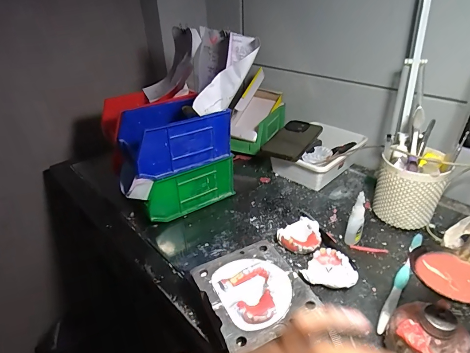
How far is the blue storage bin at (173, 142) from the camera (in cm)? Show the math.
Opposite edges: (119, 147), (230, 147)
Actual size across the line of sight ~ 18.9 cm
Size in pixels = 230 - 119 = 111 px
Focal length ~ 310 px
Depth = focal length * actual size / size in pixels = 310 * 18.9 / 111 = 52.8 cm
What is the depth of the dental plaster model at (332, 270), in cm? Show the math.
Opposite edges: (300, 270), (357, 282)
Actual size across the line of sight ~ 8.0 cm
Size in pixels = sqrt((357 - 300)**2 + (282 - 270)**2) = 58 px
Depth = focal length * actual size / size in pixels = 310 * 8.0 / 58 = 42.8 cm
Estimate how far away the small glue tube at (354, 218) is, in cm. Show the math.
Opposite edges: (363, 191), (350, 245)
Actual size across the line of sight ~ 8.4 cm
Size in pixels = sqrt((363 - 350)**2 + (245 - 191)**2) = 56 px
Depth = focal length * actual size / size in pixels = 310 * 8.4 / 56 = 46.5 cm
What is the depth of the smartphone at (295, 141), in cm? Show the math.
Opposite edges: (261, 151), (322, 127)
Actual size across the line of sight ~ 13.8 cm
Size in pixels = sqrt((322 - 261)**2 + (151 - 127)**2) = 66 px
Depth = focal length * actual size / size in pixels = 310 * 13.8 / 66 = 64.8 cm
